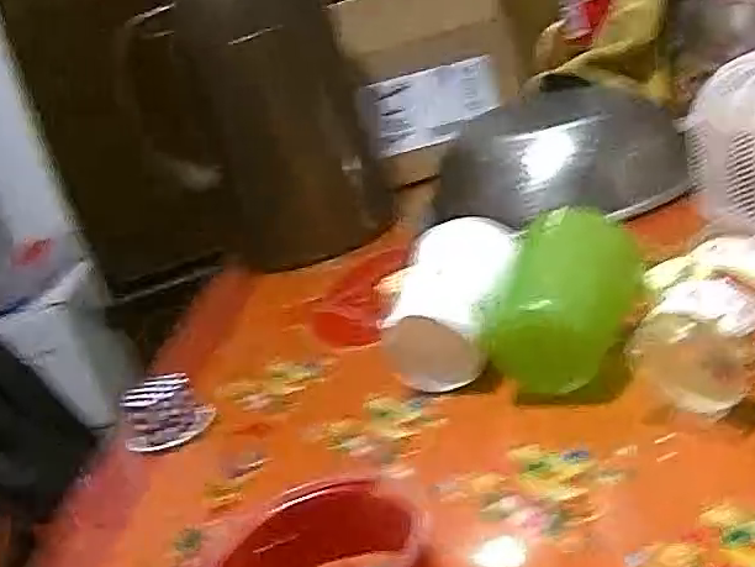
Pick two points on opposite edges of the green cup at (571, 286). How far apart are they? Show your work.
Real size ≈ 9.8 cm
Opposite edges: (528, 389), (601, 215)
Apparent size = √((601 - 528)² + (389 - 215)²) = 189 px
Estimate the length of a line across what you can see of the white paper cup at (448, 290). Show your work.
Real size ≈ 10.0 cm
Opposite edges: (422, 391), (467, 218)
Apparent size = √((467 - 422)² + (391 - 218)²) = 179 px
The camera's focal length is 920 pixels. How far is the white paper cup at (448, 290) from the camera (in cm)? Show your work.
Distance from the camera = focal length · real size / apparent size = 920 · 10.0 / 179 = 51.4 cm
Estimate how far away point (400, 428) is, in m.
0.48
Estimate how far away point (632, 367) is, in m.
0.46
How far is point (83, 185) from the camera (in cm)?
133.6
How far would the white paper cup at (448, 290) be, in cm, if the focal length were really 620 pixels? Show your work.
Distance from the camera = focal length · real size / apparent size = 620 · 10.0 / 179 = 34.6 cm
